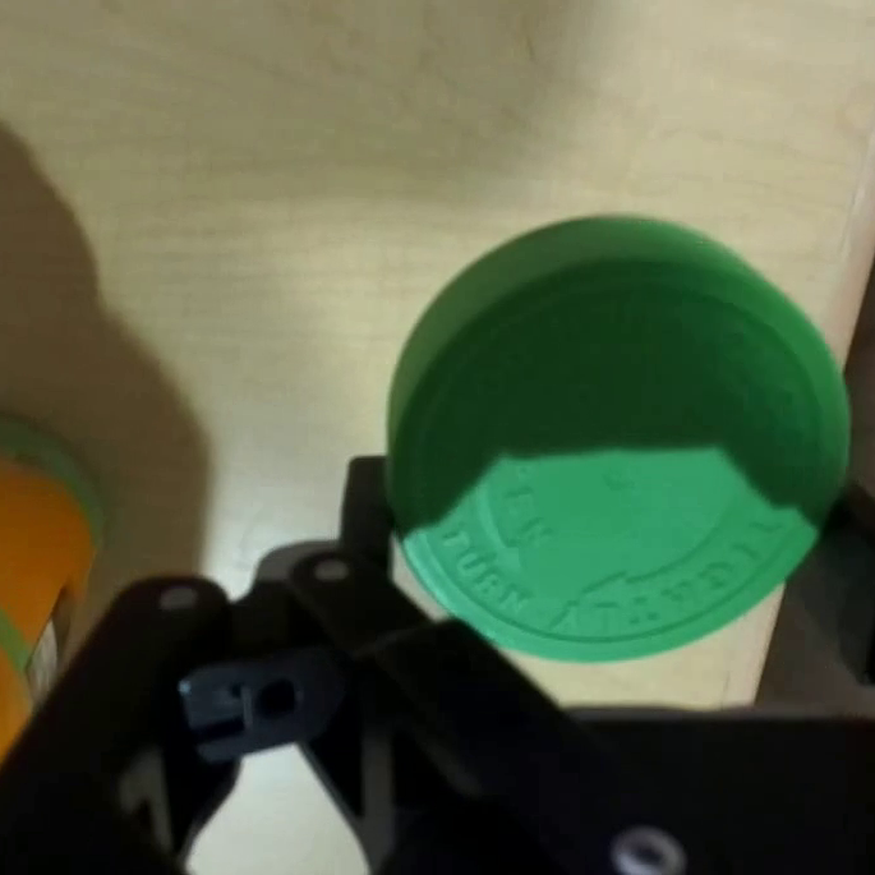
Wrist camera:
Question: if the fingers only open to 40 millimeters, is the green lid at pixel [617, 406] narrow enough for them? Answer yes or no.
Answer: No.

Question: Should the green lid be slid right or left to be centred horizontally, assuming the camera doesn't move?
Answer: Left.

